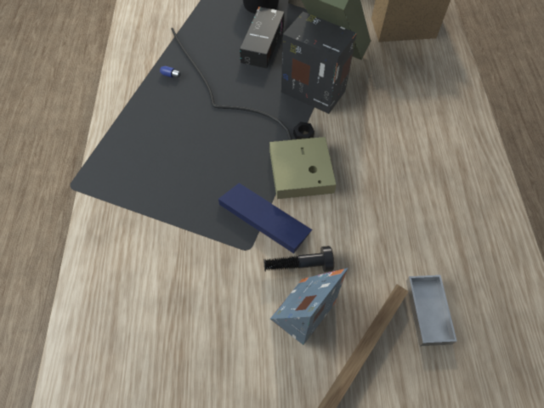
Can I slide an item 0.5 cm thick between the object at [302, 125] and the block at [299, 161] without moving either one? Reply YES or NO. YES
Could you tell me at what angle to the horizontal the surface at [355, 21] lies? ~90 degrees
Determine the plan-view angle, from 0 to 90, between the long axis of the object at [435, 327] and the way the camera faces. ~4 degrees
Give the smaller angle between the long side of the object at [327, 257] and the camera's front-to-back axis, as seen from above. ~83 degrees
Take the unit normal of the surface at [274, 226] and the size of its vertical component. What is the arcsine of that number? ~71 degrees
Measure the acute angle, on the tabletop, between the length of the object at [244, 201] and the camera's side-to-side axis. ~36 degrees
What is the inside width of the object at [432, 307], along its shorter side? ~4.1 cm
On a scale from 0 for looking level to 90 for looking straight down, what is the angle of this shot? ~59 degrees
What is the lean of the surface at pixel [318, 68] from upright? ~0 degrees
